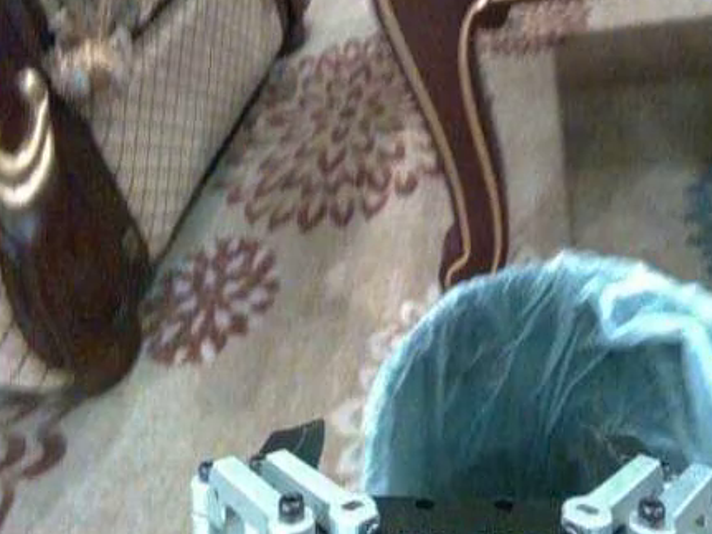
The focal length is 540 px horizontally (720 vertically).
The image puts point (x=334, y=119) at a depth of one hundred thirteen centimetres.
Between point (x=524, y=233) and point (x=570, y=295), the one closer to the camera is point (x=570, y=295).
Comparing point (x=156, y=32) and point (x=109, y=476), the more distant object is point (x=156, y=32).
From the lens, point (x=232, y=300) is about eighty-eight centimetres away.
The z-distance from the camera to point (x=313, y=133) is one hundred twelve centimetres.
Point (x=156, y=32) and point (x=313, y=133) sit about thirty-three centimetres from each other.
